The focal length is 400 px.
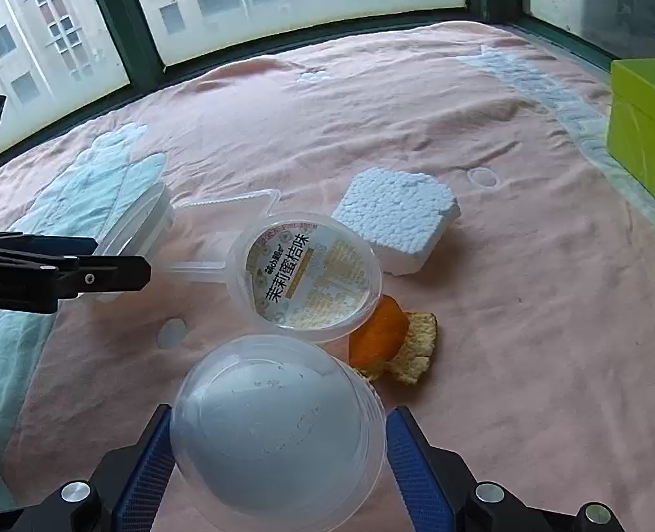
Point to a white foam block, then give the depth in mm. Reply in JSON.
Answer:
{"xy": [400, 215], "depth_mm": 214}

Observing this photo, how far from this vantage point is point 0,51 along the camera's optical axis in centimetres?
40.5

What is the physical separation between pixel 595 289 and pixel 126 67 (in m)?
0.638

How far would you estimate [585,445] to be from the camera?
136 mm

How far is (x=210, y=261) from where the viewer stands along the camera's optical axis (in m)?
0.246

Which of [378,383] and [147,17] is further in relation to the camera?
[147,17]

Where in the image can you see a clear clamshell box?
[143, 222]

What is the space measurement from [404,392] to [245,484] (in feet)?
0.316

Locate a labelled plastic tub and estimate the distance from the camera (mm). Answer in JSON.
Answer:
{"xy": [309, 280], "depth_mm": 180}

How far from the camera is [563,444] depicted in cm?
13.9

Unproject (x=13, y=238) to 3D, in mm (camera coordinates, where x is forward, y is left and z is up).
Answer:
(204, 203, 25)

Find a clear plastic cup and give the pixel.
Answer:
[279, 436]

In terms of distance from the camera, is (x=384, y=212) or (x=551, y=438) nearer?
(x=551, y=438)

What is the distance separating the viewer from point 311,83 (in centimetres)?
43.0

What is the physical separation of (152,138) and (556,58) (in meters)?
0.549

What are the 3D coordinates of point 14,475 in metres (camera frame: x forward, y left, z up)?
(0.153, 0.178, -0.117)

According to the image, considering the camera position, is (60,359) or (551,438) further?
(60,359)

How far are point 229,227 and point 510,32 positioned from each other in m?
0.612

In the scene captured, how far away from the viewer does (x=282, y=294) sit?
17.9cm

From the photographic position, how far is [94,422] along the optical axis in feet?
0.579

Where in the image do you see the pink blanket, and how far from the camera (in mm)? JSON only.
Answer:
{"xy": [539, 346], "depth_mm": 174}

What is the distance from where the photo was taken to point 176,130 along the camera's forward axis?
1.315 ft
